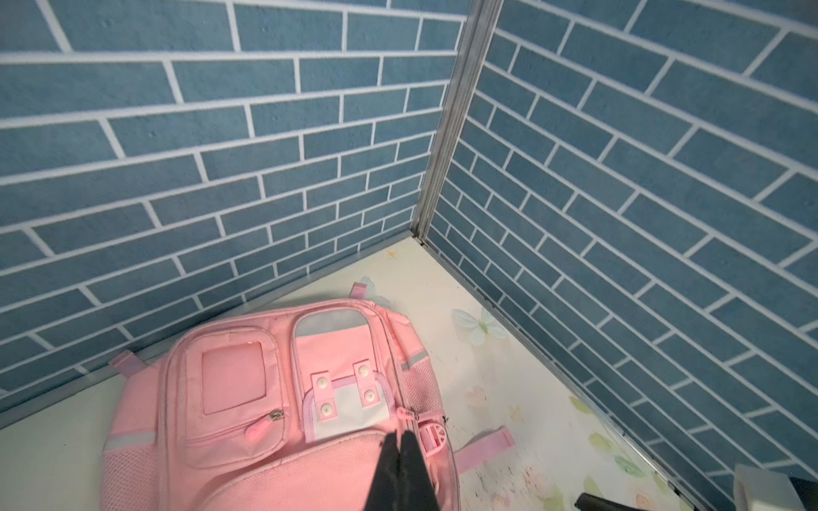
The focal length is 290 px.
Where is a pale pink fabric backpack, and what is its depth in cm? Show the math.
Location: (254, 423)
Opposite edges: (119, 405), (442, 405)
Apparent span = 442 - 119 = 323 px
Actual span ≈ 38.8 cm
Depth = focal length · actual span / apparent span = 290 · 38.8 / 323 = 34.8 cm
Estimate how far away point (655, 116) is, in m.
0.347
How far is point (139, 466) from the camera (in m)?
0.291
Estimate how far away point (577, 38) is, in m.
0.374
